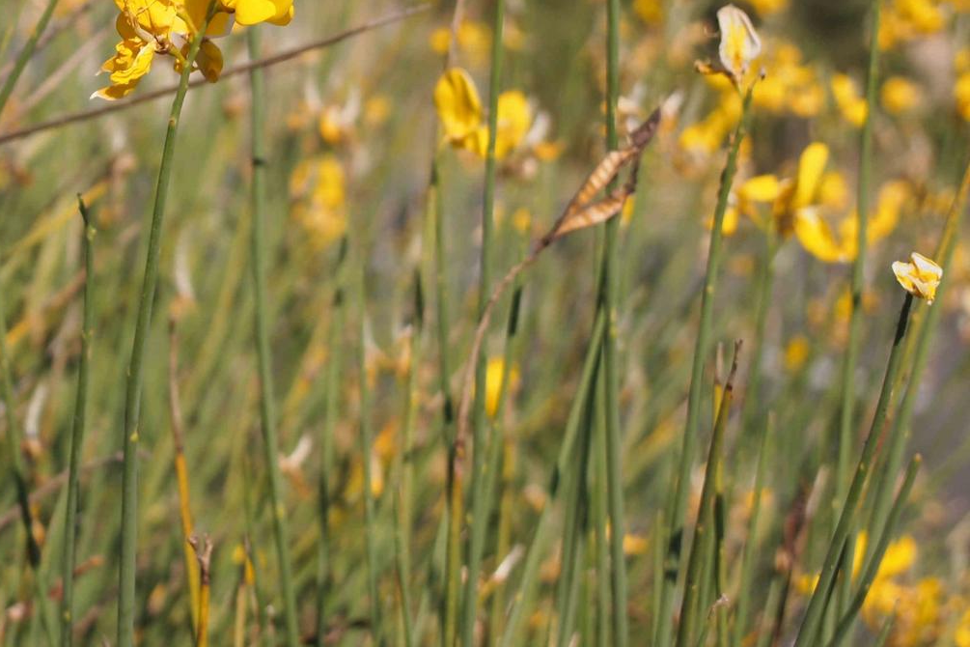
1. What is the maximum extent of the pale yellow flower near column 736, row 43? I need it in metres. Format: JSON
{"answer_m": 0.018}
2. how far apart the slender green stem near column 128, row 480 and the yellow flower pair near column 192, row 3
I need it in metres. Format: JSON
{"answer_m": 0.093}
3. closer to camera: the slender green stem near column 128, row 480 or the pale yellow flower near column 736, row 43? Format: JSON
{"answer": "slender green stem"}
